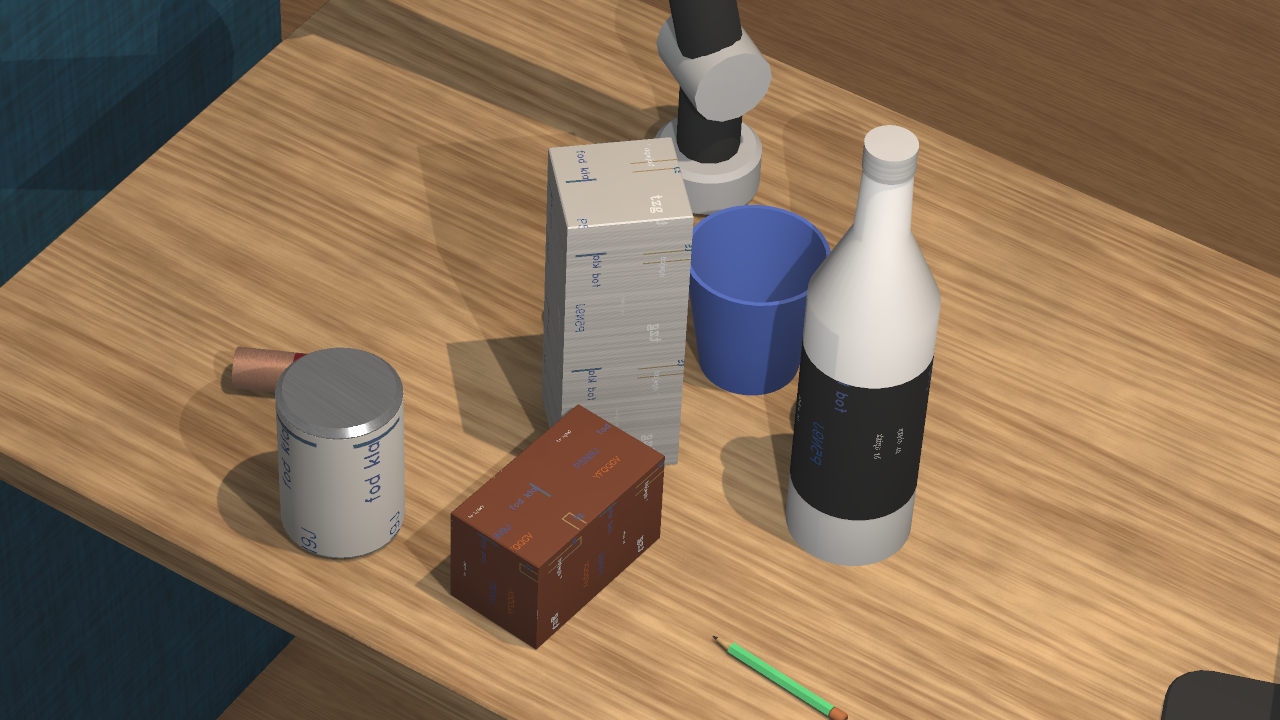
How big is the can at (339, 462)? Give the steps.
Physical size ≈ 12.6 cm
Endpoints: (338, 348), (341, 557)
Size in pixels = √((341 − 338)² + (557 − 348)²) = 209 px
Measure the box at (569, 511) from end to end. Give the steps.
Physical size ≈ 14.0 cm
Endpoints: (467, 605), (644, 444)
Size in pixels = √((644 − 467)² + (605 − 444)²) = 239 px
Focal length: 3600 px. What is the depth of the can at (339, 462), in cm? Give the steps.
Depth = focal length × physical size ÷ size in pixels = 3600 × 12.6 ÷ 209 = 217.0 cm
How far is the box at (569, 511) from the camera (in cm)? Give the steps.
Depth = focal length × physical size ÷ size in pixels = 3600 × 14.0 ÷ 239 = 210.9 cm
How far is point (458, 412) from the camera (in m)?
2.23
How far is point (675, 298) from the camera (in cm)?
210.0
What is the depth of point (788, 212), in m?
2.23
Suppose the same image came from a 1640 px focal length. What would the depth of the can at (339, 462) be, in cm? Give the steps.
Depth = focal length × physical size ÷ size in pixels = 1640 × 12.6 ÷ 209 = 98.9 cm
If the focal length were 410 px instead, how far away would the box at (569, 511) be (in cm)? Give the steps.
Depth = focal length × physical size ÷ size in pixels = 410 × 14.0 ÷ 239 = 24.0 cm
